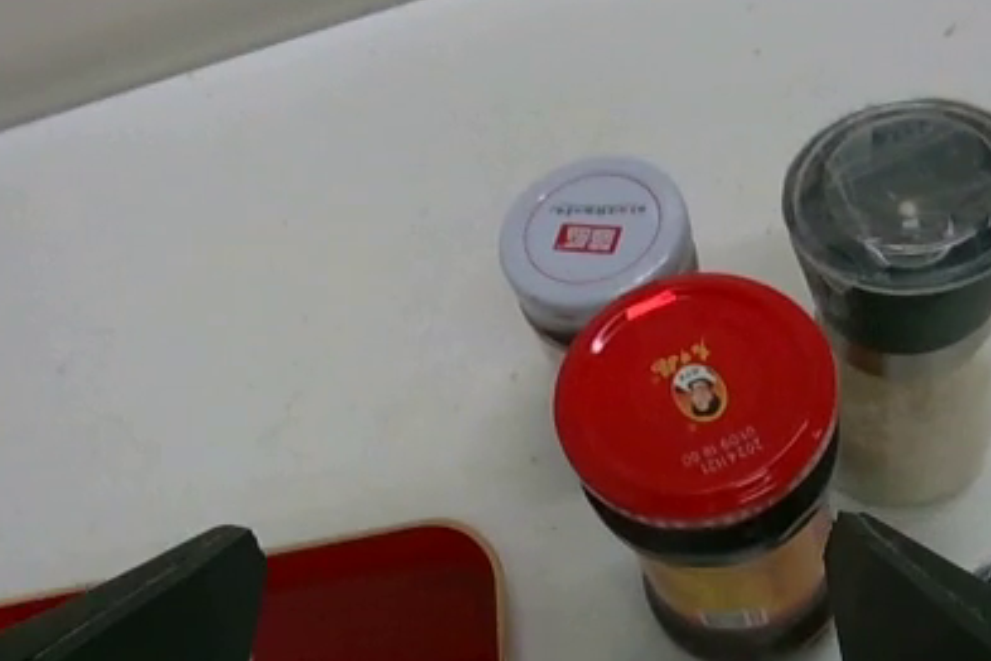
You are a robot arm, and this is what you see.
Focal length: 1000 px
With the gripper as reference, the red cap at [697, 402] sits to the right.
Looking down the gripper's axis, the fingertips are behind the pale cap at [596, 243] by 15.9 cm.
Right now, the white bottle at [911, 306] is 13.4 cm from the gripper tips.
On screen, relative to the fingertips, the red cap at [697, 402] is higher.
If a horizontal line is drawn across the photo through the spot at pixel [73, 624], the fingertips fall above it.
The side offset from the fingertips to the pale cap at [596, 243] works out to 1.3 cm to the right.
